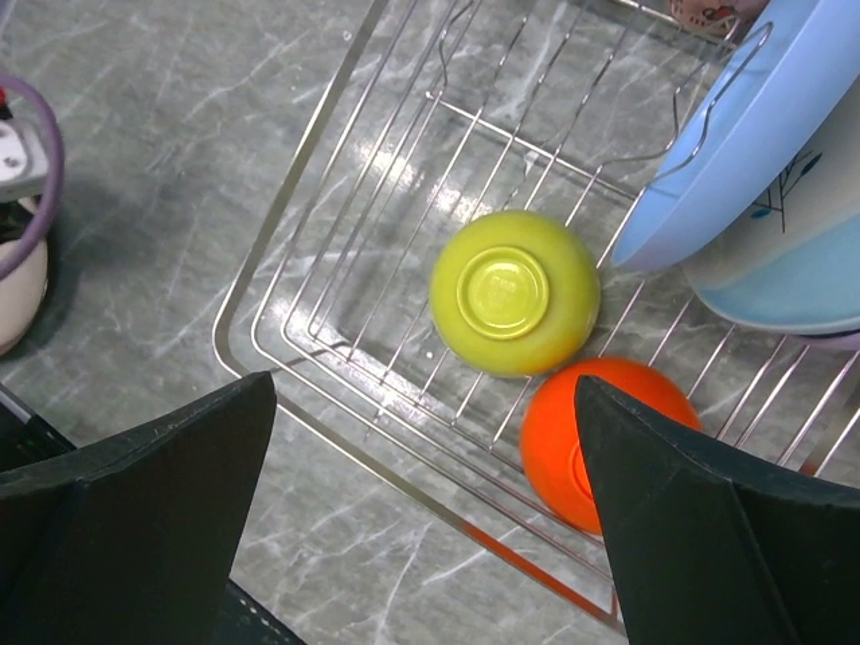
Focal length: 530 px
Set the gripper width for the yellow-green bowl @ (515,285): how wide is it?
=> 10.1 centimeters.
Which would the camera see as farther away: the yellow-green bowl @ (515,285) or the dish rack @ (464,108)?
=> The dish rack.
